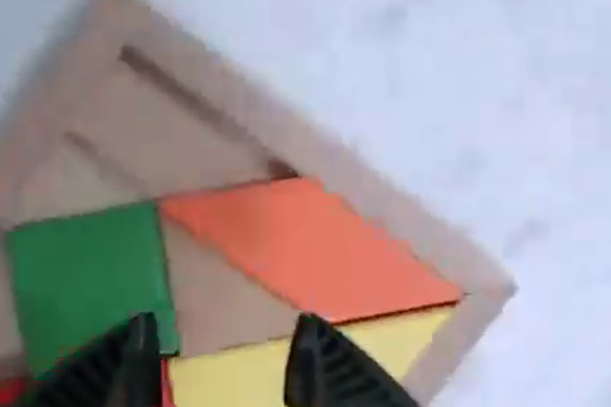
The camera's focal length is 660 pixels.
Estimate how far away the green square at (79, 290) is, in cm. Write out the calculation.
Physical size ~ 3.6 cm
Edge pixels: (13, 302), (166, 275)
Apparent size = sqrt((166 - 13)**2 + (302 - 275)**2) = 155 px
Distance = focal length * physical size / apparent size = 660 * 3.6 / 155 = 15.3 cm
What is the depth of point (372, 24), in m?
0.155
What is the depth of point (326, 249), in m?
0.151
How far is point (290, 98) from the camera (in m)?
0.157
